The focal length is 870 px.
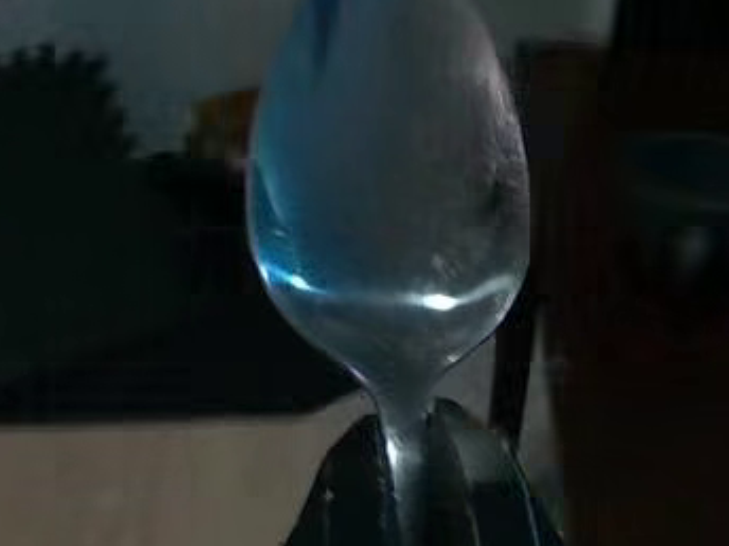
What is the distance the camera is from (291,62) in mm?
122

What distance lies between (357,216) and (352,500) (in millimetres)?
44

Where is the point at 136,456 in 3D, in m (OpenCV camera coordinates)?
(-0.097, 0.078, 0.362)

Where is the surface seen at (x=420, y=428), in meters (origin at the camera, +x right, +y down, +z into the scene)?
(0.007, 0.018, 0.101)

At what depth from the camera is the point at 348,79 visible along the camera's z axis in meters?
0.119

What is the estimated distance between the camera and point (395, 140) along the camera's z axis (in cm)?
11.7

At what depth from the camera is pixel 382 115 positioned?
118mm

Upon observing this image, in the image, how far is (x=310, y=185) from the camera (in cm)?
11.6

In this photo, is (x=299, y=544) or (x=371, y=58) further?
(x=371, y=58)

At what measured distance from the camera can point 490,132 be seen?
118 millimetres

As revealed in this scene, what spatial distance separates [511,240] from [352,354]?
0.025m

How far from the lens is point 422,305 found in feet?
0.362

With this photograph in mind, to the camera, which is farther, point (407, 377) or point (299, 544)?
point (407, 377)

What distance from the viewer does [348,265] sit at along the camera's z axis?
112mm

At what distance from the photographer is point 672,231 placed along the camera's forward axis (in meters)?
0.448

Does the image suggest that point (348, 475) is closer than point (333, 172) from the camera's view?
Yes

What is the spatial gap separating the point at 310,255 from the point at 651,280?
0.393 metres

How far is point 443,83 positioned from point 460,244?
2.3 cm

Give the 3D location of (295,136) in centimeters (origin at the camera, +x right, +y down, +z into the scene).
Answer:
(-0.9, -1.8, 11.8)

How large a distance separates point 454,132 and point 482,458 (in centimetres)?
5.0
